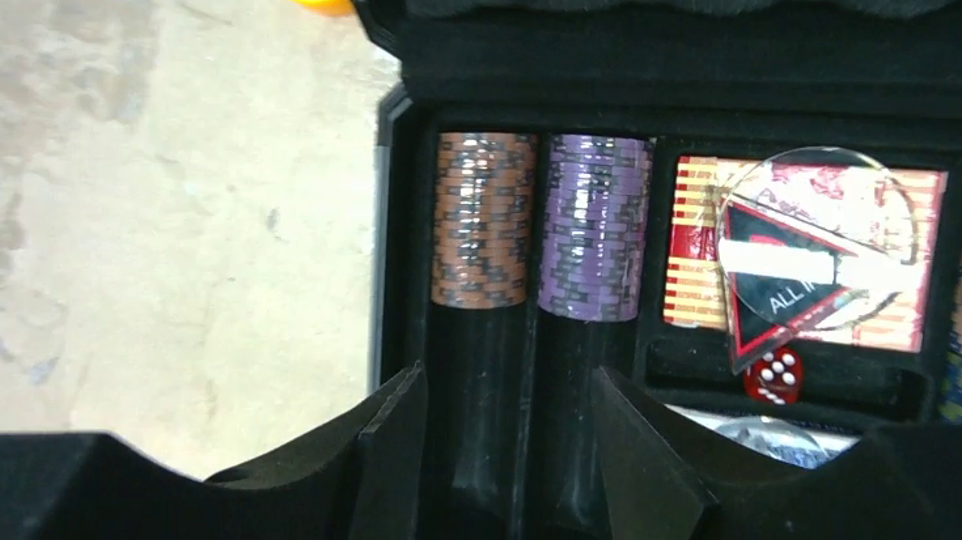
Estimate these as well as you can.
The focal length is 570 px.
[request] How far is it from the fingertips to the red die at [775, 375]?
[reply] 4.8 inches, roughly.
